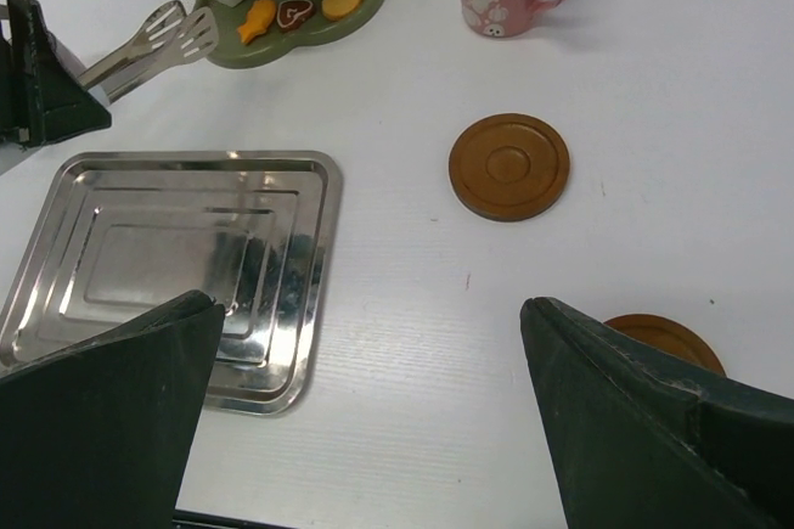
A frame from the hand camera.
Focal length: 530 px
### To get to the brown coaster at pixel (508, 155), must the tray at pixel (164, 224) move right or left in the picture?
right

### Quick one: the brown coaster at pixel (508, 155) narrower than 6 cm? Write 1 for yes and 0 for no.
0

